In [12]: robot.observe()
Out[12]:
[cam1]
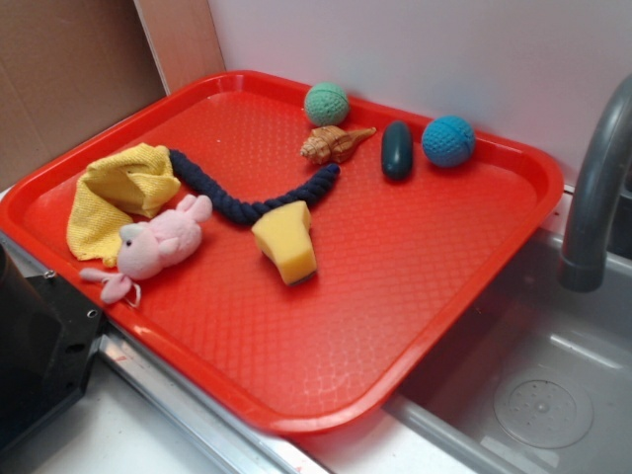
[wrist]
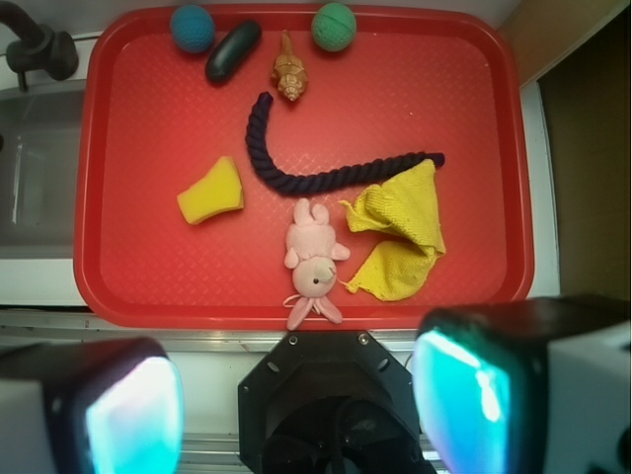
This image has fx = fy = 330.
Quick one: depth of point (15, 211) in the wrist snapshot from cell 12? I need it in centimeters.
29.1
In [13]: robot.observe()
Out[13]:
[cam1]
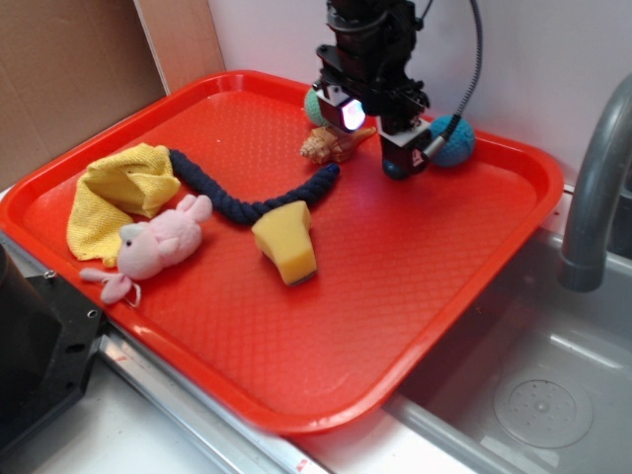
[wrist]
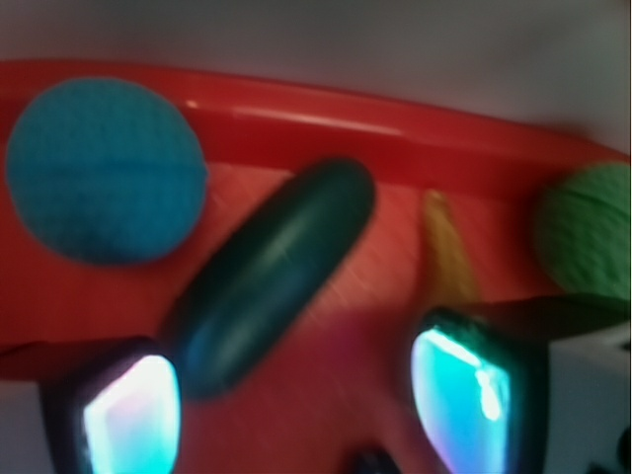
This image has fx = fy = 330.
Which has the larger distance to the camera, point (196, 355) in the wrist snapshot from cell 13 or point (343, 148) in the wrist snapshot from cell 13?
point (343, 148) in the wrist snapshot from cell 13
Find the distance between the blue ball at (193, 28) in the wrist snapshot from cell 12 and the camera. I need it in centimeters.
27.3
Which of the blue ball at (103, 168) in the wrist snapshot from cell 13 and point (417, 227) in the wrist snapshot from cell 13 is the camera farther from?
point (417, 227) in the wrist snapshot from cell 13
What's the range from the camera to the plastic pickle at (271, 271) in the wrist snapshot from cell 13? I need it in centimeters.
6.8
